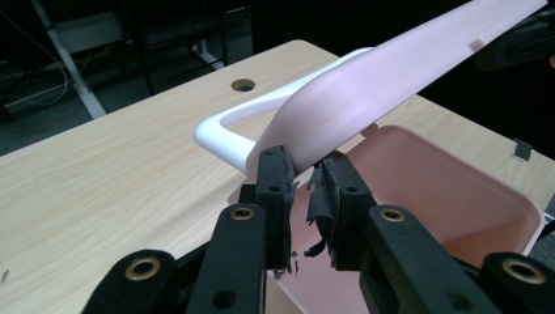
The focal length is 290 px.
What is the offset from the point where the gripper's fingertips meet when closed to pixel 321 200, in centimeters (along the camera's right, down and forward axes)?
(0.4, 0.6, -2.7)

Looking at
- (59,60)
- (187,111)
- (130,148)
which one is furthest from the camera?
(59,60)

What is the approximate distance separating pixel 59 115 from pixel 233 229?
1.836m

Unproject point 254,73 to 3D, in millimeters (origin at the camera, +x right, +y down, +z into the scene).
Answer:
(-50, -181, 619)

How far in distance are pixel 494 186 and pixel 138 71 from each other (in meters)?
1.963

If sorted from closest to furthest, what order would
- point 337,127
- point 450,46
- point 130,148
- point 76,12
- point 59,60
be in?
point 337,127
point 450,46
point 130,148
point 76,12
point 59,60

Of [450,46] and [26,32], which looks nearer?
[450,46]

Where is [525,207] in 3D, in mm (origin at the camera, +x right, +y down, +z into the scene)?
(219, 44, 249)

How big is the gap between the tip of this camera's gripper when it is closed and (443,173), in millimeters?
245

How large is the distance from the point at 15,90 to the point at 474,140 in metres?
2.198

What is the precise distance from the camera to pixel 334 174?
0.087 m

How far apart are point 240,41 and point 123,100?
38.68 inches

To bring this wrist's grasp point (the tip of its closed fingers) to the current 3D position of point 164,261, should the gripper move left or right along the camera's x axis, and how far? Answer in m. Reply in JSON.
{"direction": "left", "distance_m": 0.033}

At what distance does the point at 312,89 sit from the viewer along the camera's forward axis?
0.312 ft

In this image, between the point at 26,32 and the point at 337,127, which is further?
the point at 26,32

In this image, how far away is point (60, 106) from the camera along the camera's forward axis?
154.0 cm

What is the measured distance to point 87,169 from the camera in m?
0.422

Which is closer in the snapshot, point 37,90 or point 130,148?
point 130,148

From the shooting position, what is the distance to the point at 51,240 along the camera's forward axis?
0.344 meters

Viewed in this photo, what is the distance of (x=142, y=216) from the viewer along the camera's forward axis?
371mm

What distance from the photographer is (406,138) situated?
1.017 feet

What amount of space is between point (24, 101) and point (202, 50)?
1055 mm

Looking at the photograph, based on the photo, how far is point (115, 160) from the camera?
0.436 meters

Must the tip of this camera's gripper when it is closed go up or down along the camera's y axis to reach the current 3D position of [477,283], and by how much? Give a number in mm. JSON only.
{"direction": "down", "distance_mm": 19}

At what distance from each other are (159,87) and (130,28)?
536 mm

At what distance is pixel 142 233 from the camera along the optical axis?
1.159 feet

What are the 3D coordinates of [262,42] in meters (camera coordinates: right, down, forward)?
(-0.090, -0.690, 1.705)
